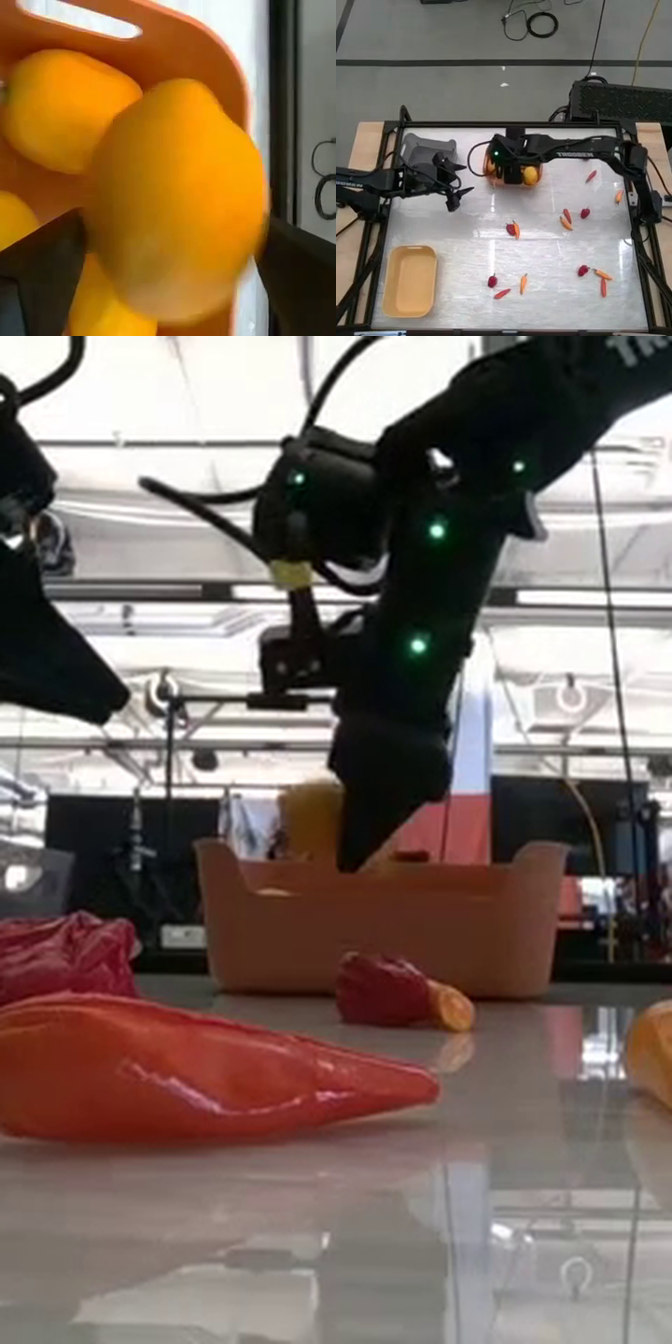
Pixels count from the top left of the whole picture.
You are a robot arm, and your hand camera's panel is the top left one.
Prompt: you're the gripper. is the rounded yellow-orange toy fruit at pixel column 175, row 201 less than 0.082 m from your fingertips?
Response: Yes.

